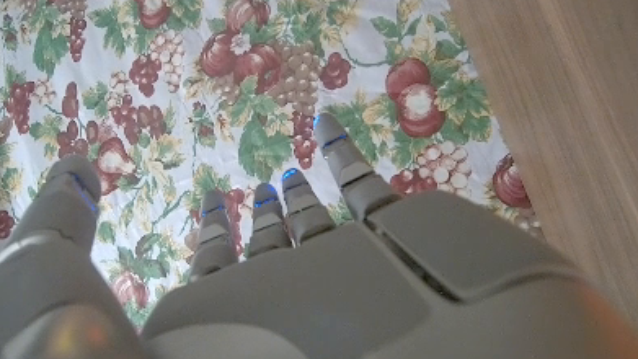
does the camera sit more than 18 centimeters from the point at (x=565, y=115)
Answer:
yep
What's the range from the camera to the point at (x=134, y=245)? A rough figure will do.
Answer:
Looks like 51 centimeters.
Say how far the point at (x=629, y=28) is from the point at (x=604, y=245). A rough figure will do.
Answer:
Estimated: 19 centimeters.
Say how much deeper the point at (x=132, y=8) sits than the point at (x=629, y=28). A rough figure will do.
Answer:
Around 27 centimeters, I think.
